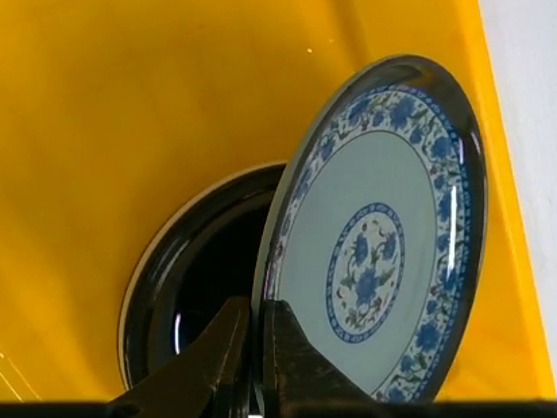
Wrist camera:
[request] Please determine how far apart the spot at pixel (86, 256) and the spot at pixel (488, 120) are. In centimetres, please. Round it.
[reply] About 18 cm apart.
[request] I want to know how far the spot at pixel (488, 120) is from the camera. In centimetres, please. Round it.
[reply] 22 cm or so.
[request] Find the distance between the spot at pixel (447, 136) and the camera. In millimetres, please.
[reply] Approximately 199 mm.
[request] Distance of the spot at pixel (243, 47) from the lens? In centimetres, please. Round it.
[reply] Roughly 23 cm.
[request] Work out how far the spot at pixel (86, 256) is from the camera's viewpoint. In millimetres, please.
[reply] 220 mm or so.
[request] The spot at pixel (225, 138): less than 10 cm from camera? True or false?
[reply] false
